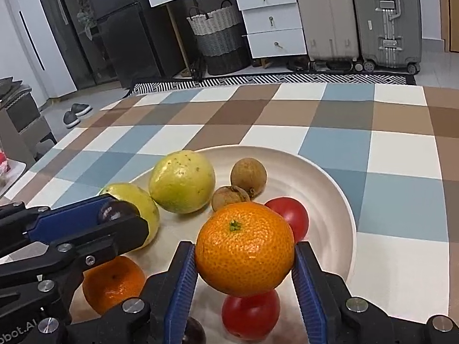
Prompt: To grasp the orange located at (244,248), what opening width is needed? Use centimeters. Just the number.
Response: 3.9

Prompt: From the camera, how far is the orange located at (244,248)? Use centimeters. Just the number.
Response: 10.8

